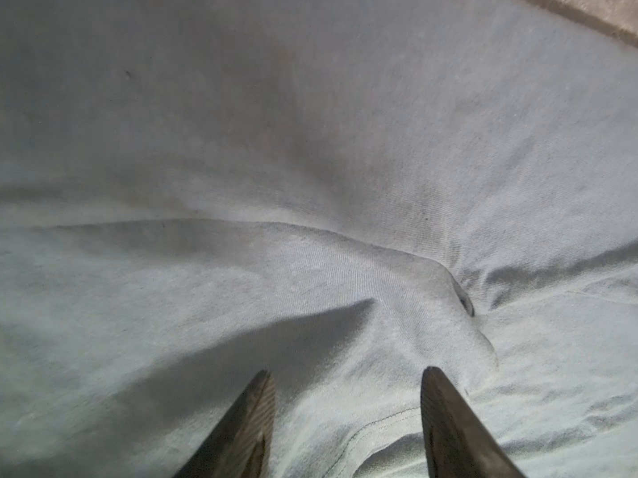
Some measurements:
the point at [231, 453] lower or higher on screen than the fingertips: lower
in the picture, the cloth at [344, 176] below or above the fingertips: above
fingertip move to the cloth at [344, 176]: left: 0.0 cm / up: 5.0 cm / forward: 4.8 cm
